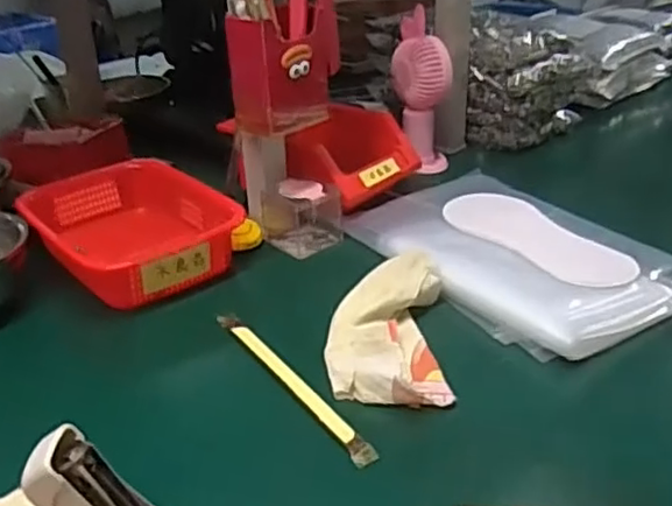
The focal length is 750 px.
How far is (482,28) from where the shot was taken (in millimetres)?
960

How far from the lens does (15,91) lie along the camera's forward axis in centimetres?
94.6

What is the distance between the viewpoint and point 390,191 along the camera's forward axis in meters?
0.811

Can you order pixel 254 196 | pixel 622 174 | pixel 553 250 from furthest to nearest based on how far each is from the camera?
pixel 622 174 → pixel 254 196 → pixel 553 250

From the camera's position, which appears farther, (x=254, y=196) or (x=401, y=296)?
(x=254, y=196)

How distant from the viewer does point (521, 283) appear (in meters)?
0.611

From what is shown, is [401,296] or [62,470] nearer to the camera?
[62,470]

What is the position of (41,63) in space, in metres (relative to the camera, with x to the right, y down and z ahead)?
(-0.391, -0.251, 0.981)

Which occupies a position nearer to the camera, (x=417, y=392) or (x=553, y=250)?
(x=417, y=392)

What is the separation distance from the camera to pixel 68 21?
0.904 meters

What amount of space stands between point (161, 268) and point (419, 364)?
234 millimetres

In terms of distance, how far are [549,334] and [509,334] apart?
0.036m

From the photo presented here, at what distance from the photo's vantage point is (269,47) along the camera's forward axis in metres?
0.624

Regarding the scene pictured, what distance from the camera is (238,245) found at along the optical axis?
72.5 centimetres

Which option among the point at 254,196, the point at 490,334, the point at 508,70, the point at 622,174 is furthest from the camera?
the point at 622,174

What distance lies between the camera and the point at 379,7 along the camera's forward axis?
1514 mm

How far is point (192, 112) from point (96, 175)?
1.022 feet

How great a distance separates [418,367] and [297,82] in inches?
10.72

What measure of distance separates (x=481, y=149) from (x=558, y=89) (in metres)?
0.135

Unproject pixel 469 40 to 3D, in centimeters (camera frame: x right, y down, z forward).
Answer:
(16.6, -26.4, 93.7)

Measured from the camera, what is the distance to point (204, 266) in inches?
26.19

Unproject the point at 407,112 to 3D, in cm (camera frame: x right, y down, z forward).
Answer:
(8.5, -16.8, 90.3)

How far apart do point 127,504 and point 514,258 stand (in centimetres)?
42.2
